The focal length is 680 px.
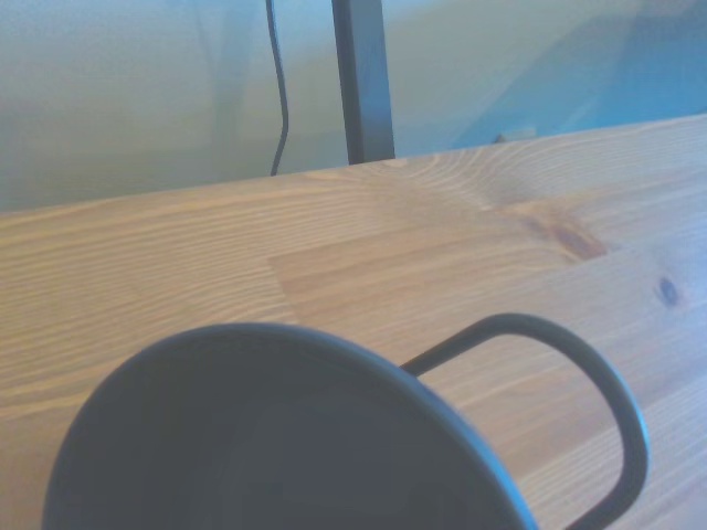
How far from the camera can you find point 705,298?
405 mm

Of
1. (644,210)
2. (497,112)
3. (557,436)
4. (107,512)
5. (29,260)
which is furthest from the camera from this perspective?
(497,112)

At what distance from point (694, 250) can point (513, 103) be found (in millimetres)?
699

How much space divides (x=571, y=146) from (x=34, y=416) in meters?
0.355

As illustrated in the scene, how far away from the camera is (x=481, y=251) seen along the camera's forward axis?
0.358 m

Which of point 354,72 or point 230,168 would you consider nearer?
point 354,72

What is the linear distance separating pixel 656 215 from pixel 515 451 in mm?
219

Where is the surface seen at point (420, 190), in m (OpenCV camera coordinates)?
(0.037, -0.042, 0.367)

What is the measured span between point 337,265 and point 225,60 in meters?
0.498

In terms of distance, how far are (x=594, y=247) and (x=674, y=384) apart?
0.285 feet

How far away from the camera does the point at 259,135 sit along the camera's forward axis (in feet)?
2.801

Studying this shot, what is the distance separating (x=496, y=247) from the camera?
36.4 centimetres

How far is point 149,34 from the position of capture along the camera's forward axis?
0.674 metres

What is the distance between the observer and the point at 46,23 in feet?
2.026

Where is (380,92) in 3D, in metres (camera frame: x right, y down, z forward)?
(0.020, -0.122, 0.469)

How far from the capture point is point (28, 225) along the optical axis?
270mm

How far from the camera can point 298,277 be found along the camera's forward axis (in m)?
0.304

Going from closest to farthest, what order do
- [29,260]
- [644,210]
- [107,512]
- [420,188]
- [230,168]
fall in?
[107,512]
[29,260]
[420,188]
[644,210]
[230,168]

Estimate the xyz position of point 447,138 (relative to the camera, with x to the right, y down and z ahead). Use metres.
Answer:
(0.152, -0.205, 1.070)

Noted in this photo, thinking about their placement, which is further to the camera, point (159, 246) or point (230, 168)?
point (230, 168)

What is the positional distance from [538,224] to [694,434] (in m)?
0.134

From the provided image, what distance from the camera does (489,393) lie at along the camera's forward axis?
1.004ft
